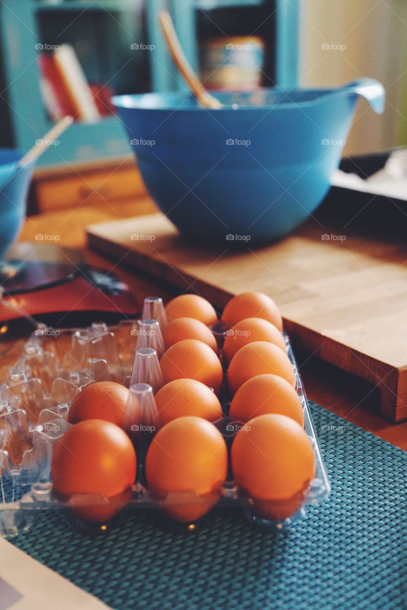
The brown egg at (x=273, y=464) — how wide is it in reality (mm)? Number only. 49
Measure the width of the wooden spoon handle at (x=184, y=63) from the image. In mm, please. Number only. 11
Which has more distance from the camera: the blue bowl rim at (x=186, y=95) or the brown egg at (x=273, y=464)? blue bowl rim
